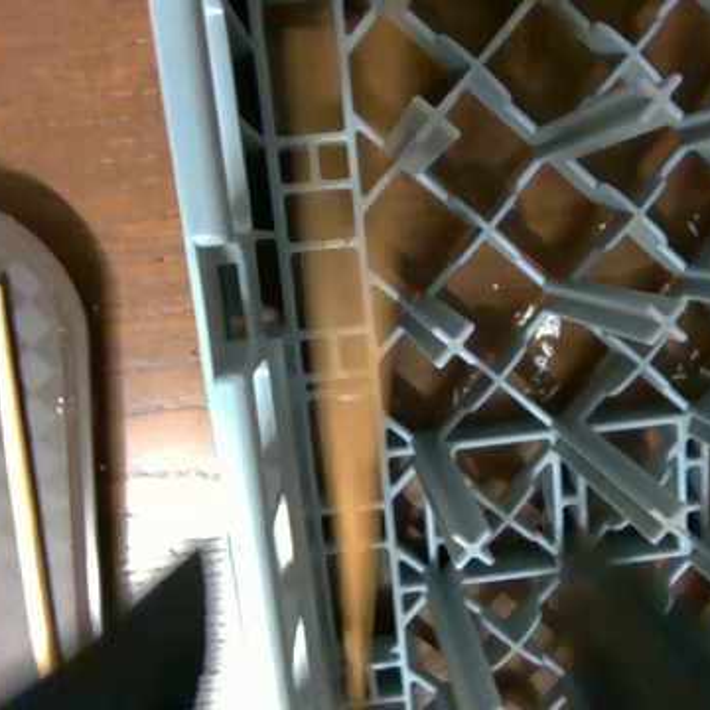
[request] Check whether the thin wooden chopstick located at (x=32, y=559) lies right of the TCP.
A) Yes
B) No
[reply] B)
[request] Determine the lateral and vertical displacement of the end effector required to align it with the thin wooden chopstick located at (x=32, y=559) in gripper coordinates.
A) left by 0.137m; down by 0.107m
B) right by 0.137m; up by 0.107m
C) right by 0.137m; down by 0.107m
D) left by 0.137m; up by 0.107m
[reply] A)
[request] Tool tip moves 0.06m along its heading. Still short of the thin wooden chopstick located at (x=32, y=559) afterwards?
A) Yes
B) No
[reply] A)
